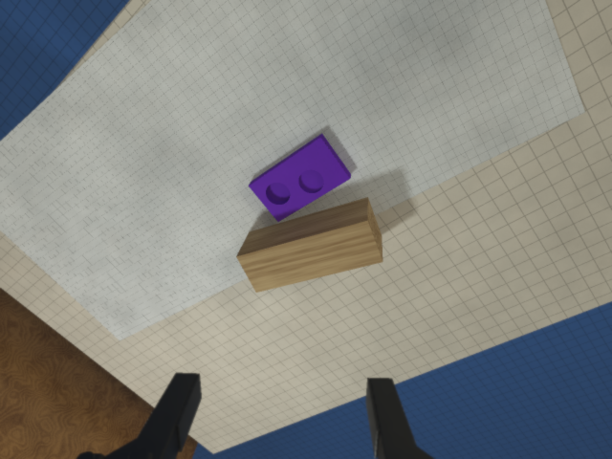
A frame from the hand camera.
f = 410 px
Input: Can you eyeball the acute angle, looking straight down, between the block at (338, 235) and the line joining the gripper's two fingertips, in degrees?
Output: 22
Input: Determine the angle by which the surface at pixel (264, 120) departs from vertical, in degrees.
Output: 90
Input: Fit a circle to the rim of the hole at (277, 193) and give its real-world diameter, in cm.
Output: 2.5
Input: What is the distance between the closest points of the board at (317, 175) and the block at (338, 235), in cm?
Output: 0.6
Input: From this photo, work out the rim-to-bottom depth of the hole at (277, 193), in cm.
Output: 0.8
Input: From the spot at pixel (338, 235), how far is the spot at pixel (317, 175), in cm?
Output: 6.4
